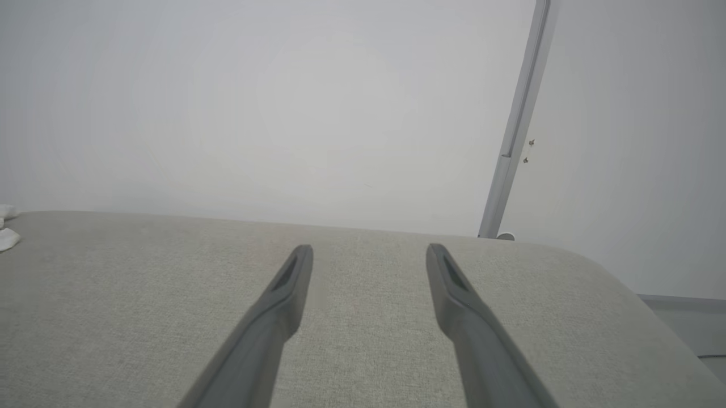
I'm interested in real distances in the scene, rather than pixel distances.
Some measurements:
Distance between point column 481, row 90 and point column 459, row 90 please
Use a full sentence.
Point column 481, row 90 and point column 459, row 90 sit about 1.6 inches from each other.
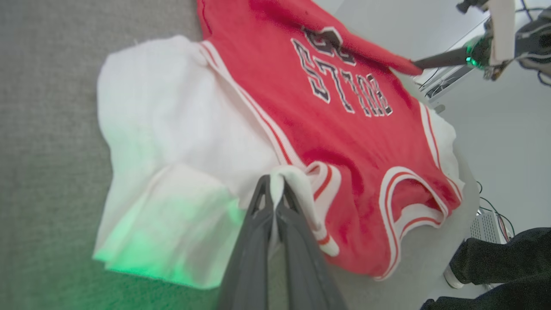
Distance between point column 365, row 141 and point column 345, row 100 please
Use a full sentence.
Point column 365, row 141 and point column 345, row 100 sit about 2.1 inches from each other.
